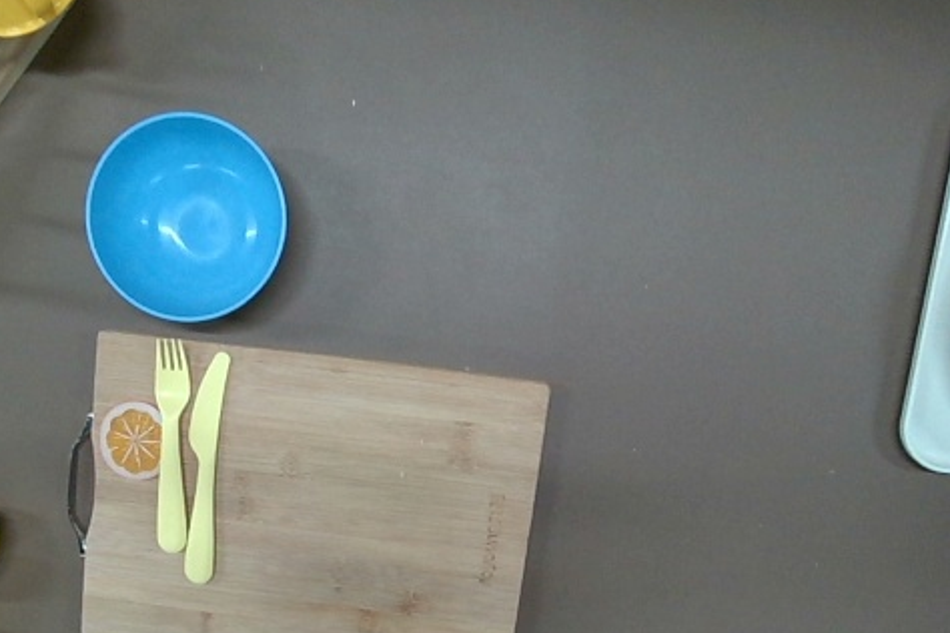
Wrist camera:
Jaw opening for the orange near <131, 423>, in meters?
0.046m
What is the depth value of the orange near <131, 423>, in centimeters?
57.1cm
